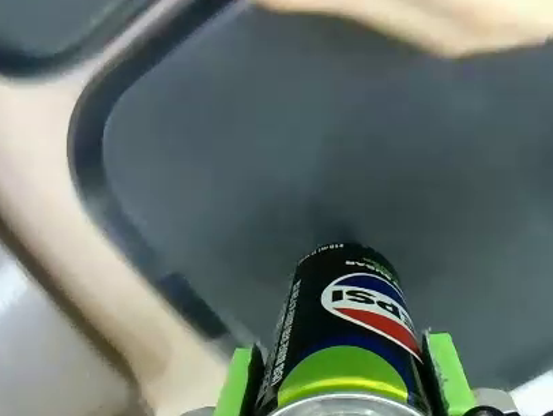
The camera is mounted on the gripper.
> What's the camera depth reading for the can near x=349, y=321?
Approximately 14.7 cm
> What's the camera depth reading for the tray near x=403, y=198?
Approximately 22.0 cm
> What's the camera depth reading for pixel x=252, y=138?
Approximately 21.9 cm
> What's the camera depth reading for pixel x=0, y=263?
Approximately 27.1 cm
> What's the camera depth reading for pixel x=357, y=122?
Approximately 20.9 cm
